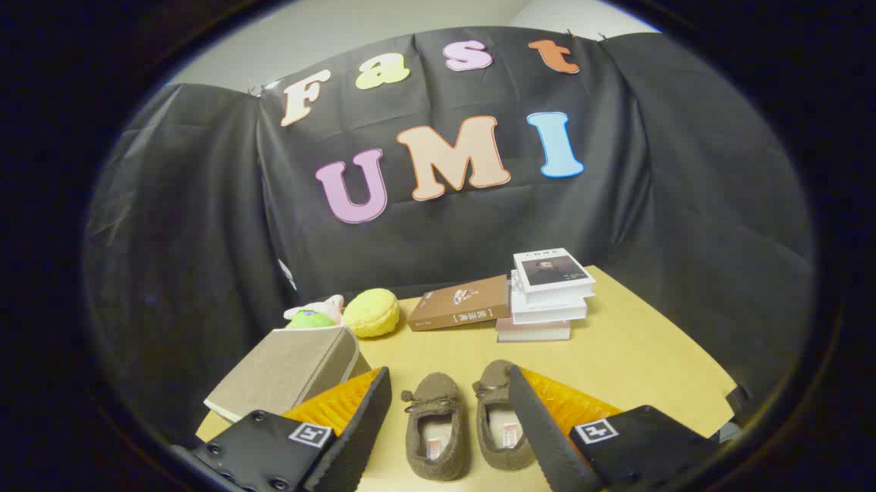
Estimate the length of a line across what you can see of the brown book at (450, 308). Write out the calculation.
Actual span ≈ 28.1 cm
Endpoints: (408, 318), (508, 295)
Apparent span = sqrt((508 - 408)^2 + (318 - 295)^2) = 103 px
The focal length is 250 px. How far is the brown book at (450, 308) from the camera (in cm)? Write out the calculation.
Depth = focal length * actual span / apparent span = 250 * 28.1 / 103 = 68.2 cm
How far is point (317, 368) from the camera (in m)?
0.30
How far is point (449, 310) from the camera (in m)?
0.65
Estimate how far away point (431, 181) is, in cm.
89.9
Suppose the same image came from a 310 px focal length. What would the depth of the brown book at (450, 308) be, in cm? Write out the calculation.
Depth = focal length * actual span / apparent span = 310 * 28.1 / 103 = 84.6 cm
